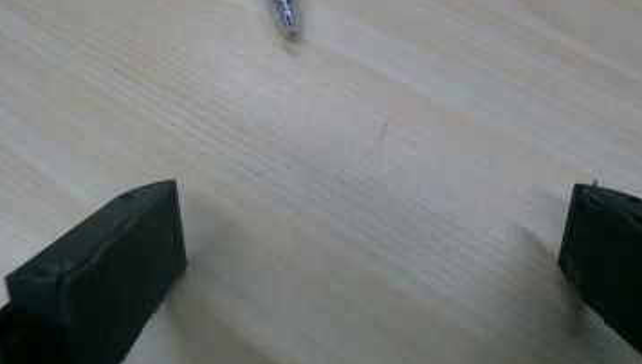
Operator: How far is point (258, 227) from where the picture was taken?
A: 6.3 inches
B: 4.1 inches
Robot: B: 4.1 inches
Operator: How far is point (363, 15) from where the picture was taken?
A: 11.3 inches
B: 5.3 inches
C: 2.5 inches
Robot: B: 5.3 inches
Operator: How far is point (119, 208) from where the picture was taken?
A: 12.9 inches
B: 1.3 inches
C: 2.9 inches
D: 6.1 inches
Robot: C: 2.9 inches
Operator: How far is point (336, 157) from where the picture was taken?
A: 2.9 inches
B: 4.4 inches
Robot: B: 4.4 inches
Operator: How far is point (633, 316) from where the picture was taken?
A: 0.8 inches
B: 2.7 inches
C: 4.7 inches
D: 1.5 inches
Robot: B: 2.7 inches
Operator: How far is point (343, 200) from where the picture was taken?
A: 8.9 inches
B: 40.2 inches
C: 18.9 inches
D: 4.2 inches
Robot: D: 4.2 inches
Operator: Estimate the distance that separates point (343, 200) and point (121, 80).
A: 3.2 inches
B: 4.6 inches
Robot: A: 3.2 inches
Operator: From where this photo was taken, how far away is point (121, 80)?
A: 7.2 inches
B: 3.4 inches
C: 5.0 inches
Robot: C: 5.0 inches
